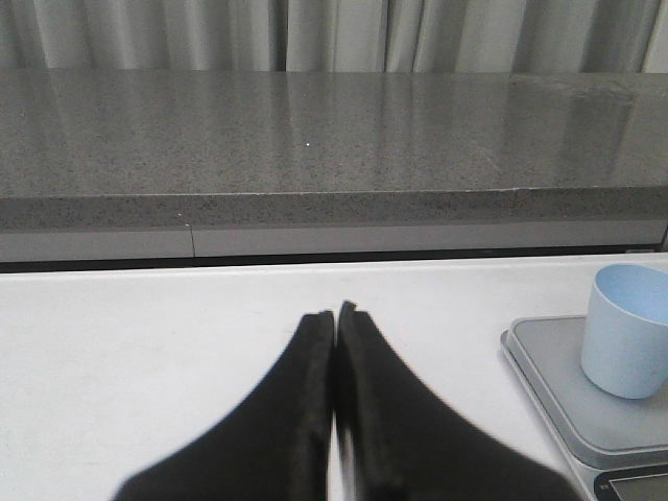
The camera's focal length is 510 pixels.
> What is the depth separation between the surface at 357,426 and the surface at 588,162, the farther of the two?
0.584 m.
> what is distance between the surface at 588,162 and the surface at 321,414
0.680 m.
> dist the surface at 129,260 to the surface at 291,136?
0.278 m.
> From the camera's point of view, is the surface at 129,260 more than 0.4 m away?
Yep.
